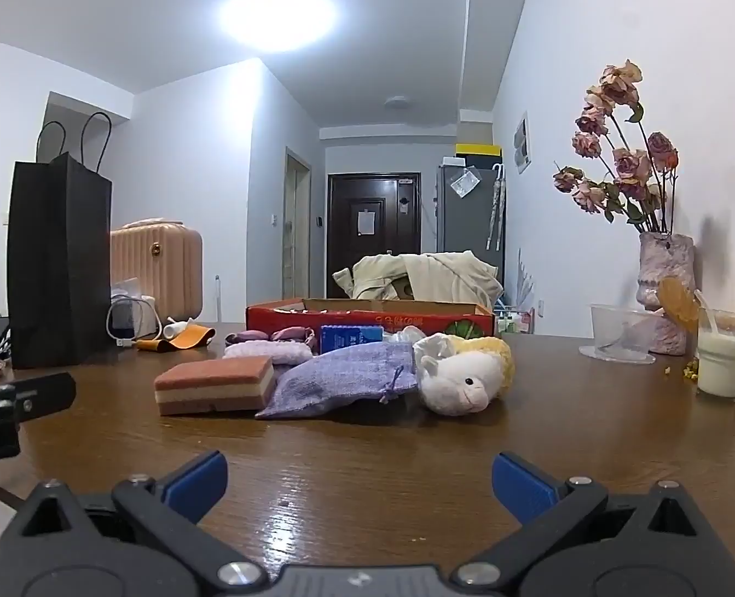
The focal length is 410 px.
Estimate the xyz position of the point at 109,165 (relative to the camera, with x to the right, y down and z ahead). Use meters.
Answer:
(-2.472, -1.394, 3.237)

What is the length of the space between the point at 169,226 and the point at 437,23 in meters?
2.690

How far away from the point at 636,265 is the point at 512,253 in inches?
78.01

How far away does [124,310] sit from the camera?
0.720m

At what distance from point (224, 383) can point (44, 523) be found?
269 millimetres

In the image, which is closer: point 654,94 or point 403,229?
point 654,94

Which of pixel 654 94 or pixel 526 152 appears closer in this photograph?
pixel 654 94

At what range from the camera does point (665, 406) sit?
34.0cm

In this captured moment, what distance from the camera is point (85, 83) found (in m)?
2.533

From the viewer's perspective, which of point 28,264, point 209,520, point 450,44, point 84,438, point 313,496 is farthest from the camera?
point 450,44

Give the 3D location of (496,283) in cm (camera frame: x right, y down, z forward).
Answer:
(43.6, -6.0, 133.9)

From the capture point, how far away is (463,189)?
10.559ft

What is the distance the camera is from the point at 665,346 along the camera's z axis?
0.641 meters

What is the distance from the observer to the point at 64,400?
14.8 centimetres

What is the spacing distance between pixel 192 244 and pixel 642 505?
0.954 meters

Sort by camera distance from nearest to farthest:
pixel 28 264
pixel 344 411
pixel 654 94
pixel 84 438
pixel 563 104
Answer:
pixel 84 438
pixel 344 411
pixel 28 264
pixel 654 94
pixel 563 104

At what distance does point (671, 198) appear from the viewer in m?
0.684

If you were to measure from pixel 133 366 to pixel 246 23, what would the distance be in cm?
294.0

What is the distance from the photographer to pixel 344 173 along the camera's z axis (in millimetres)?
5119

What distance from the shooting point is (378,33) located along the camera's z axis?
2.680 metres

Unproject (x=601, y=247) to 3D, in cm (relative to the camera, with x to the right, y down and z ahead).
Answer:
(78.7, -19.8, 121.3)

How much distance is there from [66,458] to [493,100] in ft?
13.223

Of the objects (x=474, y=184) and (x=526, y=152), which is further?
(x=474, y=184)
